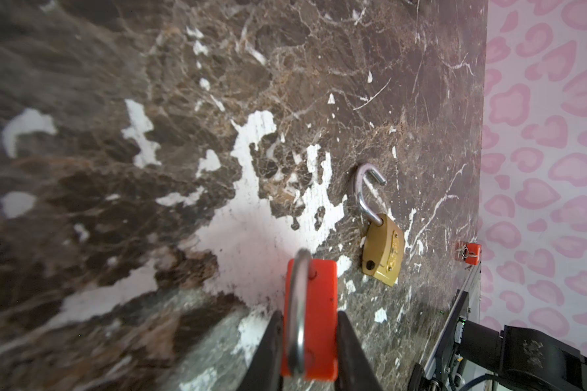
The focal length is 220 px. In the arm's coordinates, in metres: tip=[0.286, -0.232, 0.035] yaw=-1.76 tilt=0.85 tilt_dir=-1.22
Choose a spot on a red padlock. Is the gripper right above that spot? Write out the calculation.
Red padlock: pixel (321, 283)
Going straight down, the gripper lands at: (265, 298)
Error right in the image ≈ 0.002 m
Error up in the image ≈ 0.019 m
Image right, in the arm's axes = (cos(yaw), sin(yaw)) = (cos(-1.76), sin(-1.76)) = (-0.188, -0.982)
Image up, in the arm's axes = (-sin(yaw), cos(yaw)) = (0.982, -0.188)
Move = error right * image right + error up * image up = 0.002 * (-0.188, -0.982) + 0.019 * (0.982, -0.188) = (0.018, -0.006) m
New position = tip + move = (0.286, -0.232) + (0.018, -0.006) = (0.304, -0.238) m
Distance to move = sqrt(0.018^2 + (-0.006)^2) = 0.019 m
Lined up (within 0.02 m)? 0.019 < 0.02, so yes
